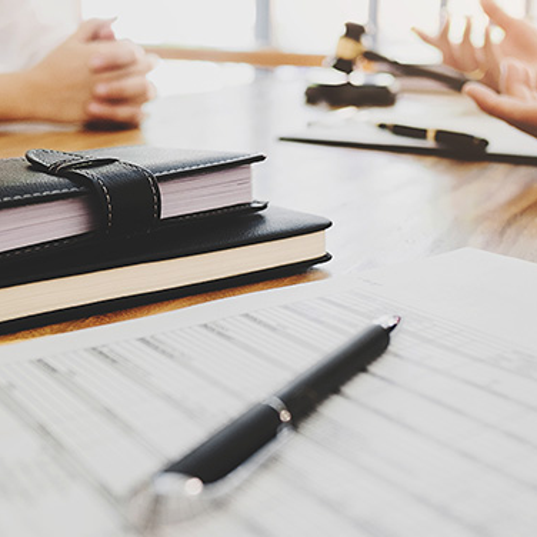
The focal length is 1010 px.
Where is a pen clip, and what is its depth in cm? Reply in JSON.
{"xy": [193, 492], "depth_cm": 26.4}
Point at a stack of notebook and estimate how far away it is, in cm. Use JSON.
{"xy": [36, 240], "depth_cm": 38.8}
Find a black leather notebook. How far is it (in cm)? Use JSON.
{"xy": [44, 279], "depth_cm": 38.7}
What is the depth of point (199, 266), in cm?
42.6
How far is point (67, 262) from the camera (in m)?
0.396
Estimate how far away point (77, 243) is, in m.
0.397
